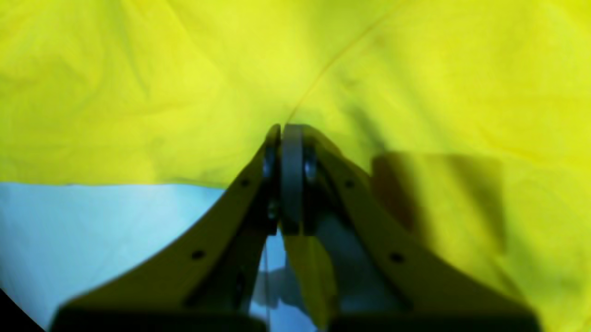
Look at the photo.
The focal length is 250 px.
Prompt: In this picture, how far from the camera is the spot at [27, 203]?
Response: About 20.7 centimeters

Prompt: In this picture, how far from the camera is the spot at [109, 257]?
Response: About 17.9 centimeters

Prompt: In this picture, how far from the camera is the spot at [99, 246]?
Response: About 18.2 centimeters

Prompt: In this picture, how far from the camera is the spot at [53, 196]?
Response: About 19.1 centimeters

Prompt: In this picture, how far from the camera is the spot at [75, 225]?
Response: About 18.7 centimeters

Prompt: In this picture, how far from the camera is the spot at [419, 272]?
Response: About 5.4 centimeters

